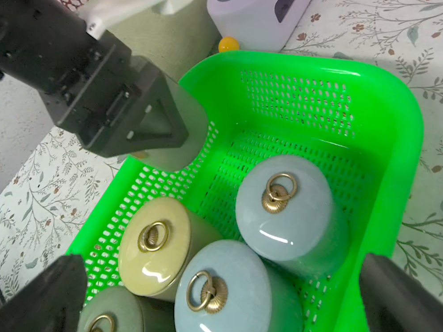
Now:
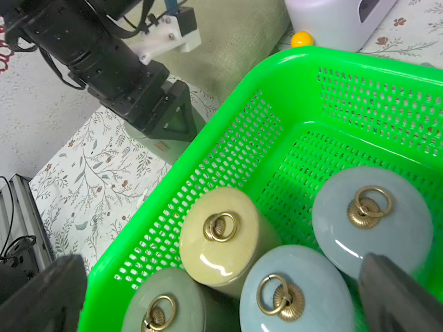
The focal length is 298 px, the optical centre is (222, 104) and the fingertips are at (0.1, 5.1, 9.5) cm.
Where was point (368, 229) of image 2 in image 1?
[279, 212]
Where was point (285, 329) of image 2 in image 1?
[211, 321]
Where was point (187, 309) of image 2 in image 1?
[126, 323]
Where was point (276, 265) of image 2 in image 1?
[203, 263]
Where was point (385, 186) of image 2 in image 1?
[293, 170]
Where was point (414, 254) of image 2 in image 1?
[320, 227]
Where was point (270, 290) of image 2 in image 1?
[198, 287]
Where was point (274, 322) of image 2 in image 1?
[201, 316]
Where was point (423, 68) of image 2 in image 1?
[329, 58]
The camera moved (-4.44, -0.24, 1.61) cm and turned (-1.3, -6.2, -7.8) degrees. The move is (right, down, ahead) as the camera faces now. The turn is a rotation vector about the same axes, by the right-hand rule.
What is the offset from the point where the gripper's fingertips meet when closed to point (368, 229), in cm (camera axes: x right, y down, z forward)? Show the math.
Same point in image 1: (279, 212)
Lens distortion: small
Without the rotation = (279, 212) rotated by (1.3, 6.2, 7.8) degrees = (297, 216)
Shift in x = 297 - 368 = -71 px
Pixels from centre = 297 - 222 = 75 px
Depth = (focal length * move right - pixels from centre * move ahead) / shift = (298 * (-4.44) - 75 * 1.61) / (-71) = (-1323.12 - 120.75) / (-71) = -1443.87 / (-71) = 20.3 cm
Right of the camera ≈ 10.0 cm
Down from the camera ≈ 7.9 cm
From the fingertips = (right, down, depth) - fingertips = (10.0, 7.9, 20.3) - (0.1, 5.1, 9.5) = (9.9, 2.8, 10.8) cm
Between the fingers? no
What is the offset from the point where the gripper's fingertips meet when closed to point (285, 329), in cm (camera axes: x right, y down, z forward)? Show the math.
Same point in image 1: (211, 321)
Lens distortion: small
Without the rotation = (211, 321) rotated by (1.3, 6.2, 7.8) degrees = (215, 309)
Shift in x = 215 - 285 = -70 px
Pixels from centre = 215 - 222 = -7 px
Depth = (focal length * move right - pixels from centre * move ahead) / shift = (298 * (-4.44) - (-7) * 1.61) / (-70) = (-1323.12 - (-11.27)) / (-70) = -1311.85 / (-70) = 18.7 cm
Right of the camera ≈ 4.0 cm
Down from the camera ≈ 13.2 cm
From the fingertips = (right, down, depth) - fingertips = (4.0, 13.2, 18.7) - (0.1, 5.1, 9.5) = (3.9, 8.1, 9.2) cm
Between the fingers? no
